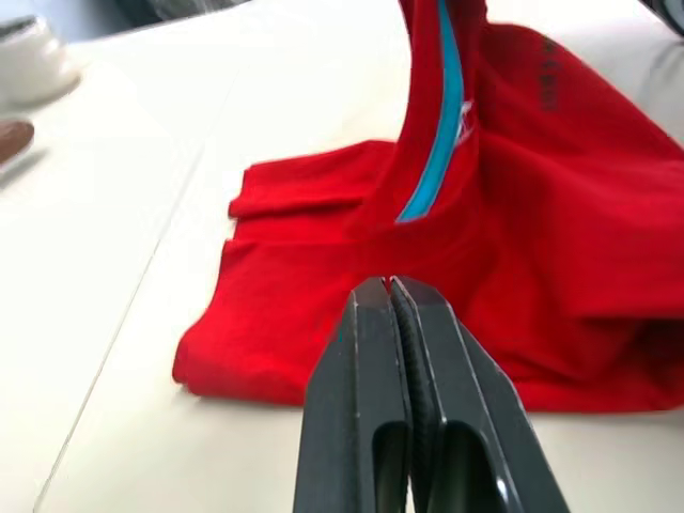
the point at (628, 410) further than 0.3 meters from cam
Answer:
No
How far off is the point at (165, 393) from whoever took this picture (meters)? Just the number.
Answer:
0.218
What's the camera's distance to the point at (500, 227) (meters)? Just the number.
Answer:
0.198
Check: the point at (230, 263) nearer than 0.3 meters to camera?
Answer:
Yes
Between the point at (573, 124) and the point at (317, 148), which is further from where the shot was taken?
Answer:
point at (317, 148)
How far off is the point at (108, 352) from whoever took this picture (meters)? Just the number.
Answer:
0.244
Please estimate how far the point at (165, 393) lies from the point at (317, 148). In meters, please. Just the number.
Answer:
0.207
